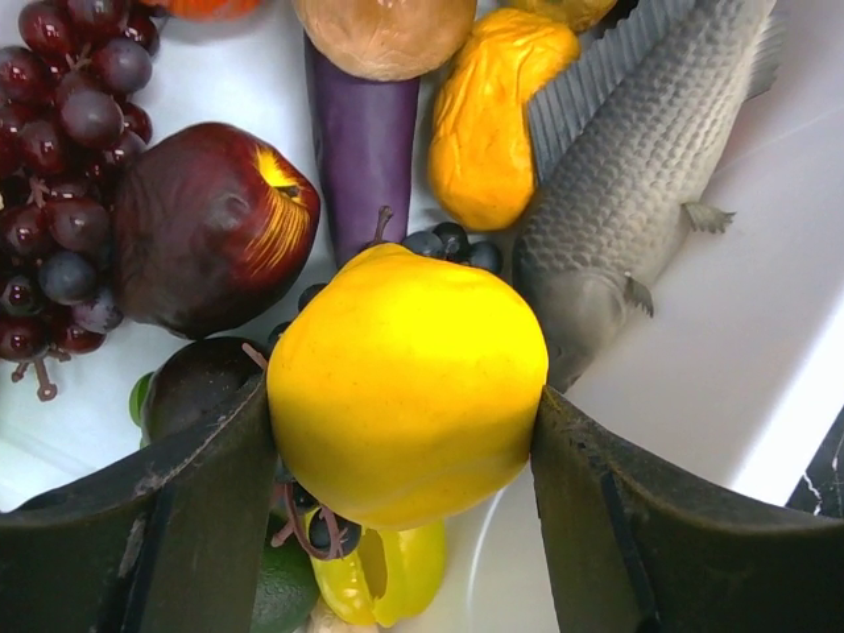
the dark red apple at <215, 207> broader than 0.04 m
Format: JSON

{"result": true}

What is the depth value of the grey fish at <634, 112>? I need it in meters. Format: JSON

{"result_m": 0.201}

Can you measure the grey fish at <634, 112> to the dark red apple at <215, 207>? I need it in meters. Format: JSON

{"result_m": 0.151}

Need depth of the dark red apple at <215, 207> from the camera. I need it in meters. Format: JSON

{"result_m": 0.194}

